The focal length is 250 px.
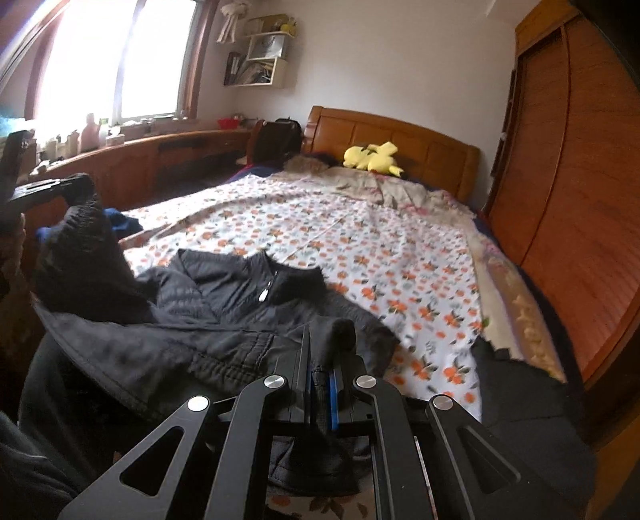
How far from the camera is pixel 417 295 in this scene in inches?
22.77

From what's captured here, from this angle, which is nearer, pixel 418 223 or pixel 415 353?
pixel 415 353

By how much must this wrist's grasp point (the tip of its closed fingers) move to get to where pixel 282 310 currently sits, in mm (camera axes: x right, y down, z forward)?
(-69, 31, 296)

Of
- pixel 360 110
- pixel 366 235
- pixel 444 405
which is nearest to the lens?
pixel 444 405

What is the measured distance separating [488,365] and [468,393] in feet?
0.199

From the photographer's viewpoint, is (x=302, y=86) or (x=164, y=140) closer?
(x=164, y=140)

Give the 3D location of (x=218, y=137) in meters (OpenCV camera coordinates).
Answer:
(-0.802, -1.049, 1.588)

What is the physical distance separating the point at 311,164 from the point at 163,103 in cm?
143.4

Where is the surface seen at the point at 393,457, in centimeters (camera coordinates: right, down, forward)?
(1.7, 4.4, 4.4)

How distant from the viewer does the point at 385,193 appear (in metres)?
1.477

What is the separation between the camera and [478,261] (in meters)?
0.727

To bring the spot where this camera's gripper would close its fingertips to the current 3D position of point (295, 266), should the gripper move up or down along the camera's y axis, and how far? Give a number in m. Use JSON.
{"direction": "up", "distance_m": 0.050}

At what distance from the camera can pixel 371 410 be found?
6.7 centimetres

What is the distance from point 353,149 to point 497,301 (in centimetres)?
159.1

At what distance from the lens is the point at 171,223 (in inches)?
25.81

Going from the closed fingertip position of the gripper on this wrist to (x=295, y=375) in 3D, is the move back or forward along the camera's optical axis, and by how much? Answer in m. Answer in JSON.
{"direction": "back", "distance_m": 0.046}

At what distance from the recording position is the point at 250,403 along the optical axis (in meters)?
0.064

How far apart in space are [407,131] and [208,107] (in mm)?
1809

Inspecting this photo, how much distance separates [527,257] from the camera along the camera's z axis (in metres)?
0.820

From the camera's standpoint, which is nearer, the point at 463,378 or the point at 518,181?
the point at 463,378

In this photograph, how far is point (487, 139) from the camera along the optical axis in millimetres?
1503

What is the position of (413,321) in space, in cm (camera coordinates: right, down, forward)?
(19.9, 10.5, 49.5)

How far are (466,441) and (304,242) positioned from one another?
0.695 m

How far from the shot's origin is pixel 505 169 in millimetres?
1210

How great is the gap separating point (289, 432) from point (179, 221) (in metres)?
0.778

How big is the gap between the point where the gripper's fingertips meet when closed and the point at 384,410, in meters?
0.070

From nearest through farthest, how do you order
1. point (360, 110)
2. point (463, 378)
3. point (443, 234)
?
point (463, 378) < point (443, 234) < point (360, 110)
